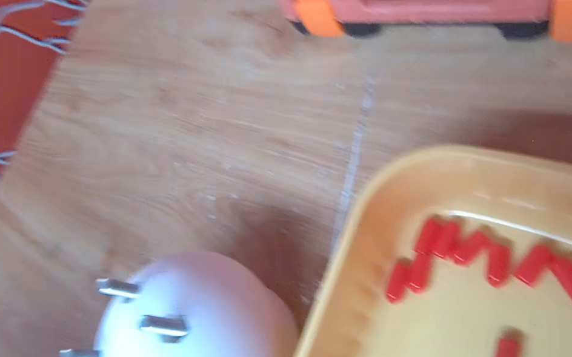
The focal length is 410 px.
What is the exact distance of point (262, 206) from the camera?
14.08 inches

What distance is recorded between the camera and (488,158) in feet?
0.72

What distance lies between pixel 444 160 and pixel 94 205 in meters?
0.40

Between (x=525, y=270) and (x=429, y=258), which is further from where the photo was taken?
(x=429, y=258)

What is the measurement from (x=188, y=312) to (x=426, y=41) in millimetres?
268

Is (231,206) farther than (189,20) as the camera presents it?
No

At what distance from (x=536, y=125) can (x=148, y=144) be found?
37.5 centimetres

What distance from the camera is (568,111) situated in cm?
27.2

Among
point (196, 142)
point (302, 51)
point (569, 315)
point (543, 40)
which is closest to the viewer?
point (569, 315)

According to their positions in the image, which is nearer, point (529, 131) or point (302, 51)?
point (529, 131)

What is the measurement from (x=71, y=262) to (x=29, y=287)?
7.2cm

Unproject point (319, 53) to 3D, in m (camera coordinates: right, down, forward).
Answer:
(0.030, -0.111, 0.388)

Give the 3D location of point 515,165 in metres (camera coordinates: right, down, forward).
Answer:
(0.115, -0.006, 0.213)

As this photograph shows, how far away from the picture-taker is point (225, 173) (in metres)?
0.39

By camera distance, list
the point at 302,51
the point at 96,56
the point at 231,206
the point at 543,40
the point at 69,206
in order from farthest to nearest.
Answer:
the point at 96,56 → the point at 69,206 → the point at 302,51 → the point at 231,206 → the point at 543,40

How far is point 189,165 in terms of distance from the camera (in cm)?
41.9

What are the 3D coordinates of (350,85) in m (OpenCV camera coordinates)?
(0.055, -0.076, 0.359)

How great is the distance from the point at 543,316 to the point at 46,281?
487mm

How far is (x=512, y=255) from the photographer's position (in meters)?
0.26

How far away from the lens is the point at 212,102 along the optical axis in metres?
0.44

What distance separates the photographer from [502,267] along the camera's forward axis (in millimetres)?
252

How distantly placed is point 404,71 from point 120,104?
362 millimetres

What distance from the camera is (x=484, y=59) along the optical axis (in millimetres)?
310
